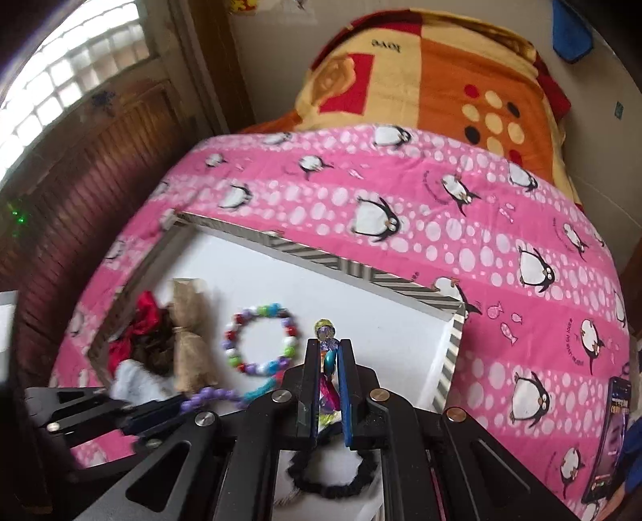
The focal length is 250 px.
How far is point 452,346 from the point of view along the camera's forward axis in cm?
15.8

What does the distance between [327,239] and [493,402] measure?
22.6 centimetres

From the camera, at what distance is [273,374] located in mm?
185

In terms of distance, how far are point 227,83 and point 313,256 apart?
0.648m

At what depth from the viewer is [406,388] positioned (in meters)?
0.171

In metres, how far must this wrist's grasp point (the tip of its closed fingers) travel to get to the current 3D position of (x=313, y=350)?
0.022

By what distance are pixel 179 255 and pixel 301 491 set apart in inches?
11.30

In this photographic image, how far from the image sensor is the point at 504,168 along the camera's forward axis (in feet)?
0.770

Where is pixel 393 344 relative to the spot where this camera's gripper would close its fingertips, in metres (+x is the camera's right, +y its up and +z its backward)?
(0.056, -0.012, -0.062)

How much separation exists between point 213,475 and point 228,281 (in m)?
0.212

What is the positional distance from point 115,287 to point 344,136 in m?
0.394

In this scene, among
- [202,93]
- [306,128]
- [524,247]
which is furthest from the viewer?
[202,93]

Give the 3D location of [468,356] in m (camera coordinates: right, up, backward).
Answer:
(0.124, -0.061, -0.178)

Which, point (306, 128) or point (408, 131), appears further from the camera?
point (306, 128)

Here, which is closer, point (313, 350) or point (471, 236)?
point (313, 350)

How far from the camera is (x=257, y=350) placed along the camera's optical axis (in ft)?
0.662

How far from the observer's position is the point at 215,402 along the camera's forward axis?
17.9 centimetres

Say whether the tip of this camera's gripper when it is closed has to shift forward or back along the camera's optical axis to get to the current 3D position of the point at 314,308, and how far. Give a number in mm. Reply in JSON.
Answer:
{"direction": "forward", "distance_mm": 87}

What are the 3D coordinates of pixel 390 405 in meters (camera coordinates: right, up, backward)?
(0.022, -0.039, -0.072)

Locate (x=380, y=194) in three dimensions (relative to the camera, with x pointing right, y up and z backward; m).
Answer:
(0.065, 0.102, -0.260)

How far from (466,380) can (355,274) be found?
13.1 cm

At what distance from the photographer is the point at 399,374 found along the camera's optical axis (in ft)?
0.585

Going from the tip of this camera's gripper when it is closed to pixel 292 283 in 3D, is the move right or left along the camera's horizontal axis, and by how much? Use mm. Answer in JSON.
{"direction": "left", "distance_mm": 30}

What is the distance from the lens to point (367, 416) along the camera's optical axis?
0.073m

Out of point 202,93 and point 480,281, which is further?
point 202,93

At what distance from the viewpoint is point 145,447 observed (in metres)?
0.092

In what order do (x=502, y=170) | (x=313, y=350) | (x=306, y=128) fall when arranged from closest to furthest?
(x=313, y=350) → (x=502, y=170) → (x=306, y=128)
